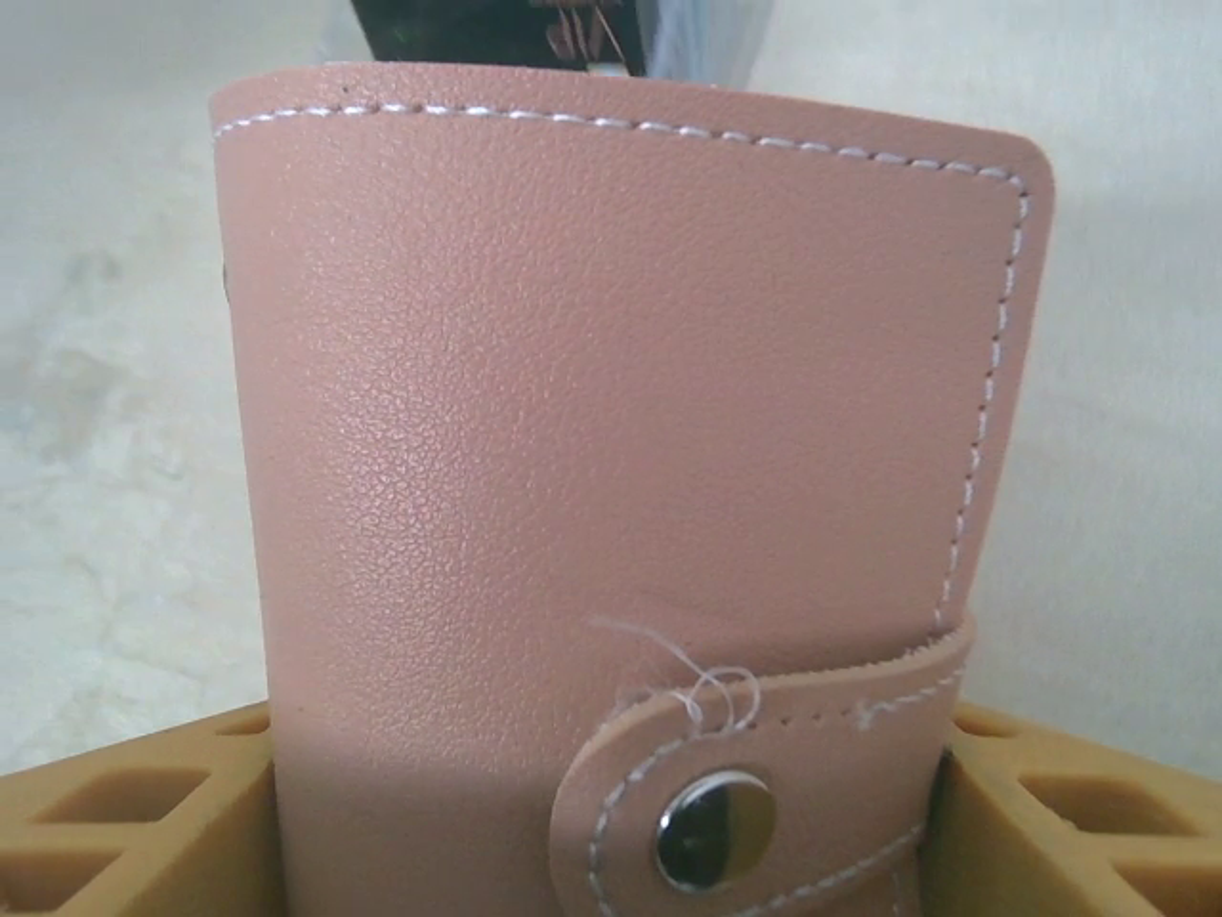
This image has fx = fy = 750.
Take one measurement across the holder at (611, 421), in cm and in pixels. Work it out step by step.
Real size ≈ 6.5 cm
Opposite edges: (251, 490), (995, 490)
Apparent size = 995 - 251 = 744 px
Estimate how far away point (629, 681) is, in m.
0.061
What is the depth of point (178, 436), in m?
0.249
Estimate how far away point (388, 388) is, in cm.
5.8
